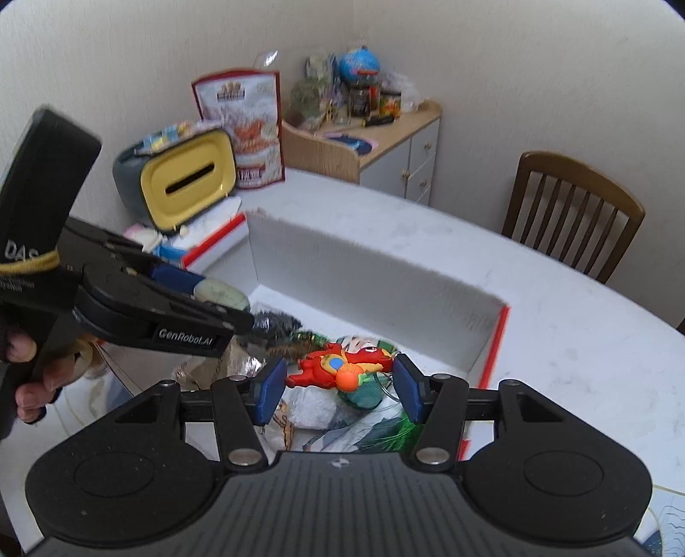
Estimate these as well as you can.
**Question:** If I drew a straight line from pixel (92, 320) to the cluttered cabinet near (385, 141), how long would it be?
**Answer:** approximately 72.1 cm

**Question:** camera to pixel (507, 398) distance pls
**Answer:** approximately 7.6 cm

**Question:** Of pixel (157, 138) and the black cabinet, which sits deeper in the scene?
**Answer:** There isn't a black cabinet in this view.

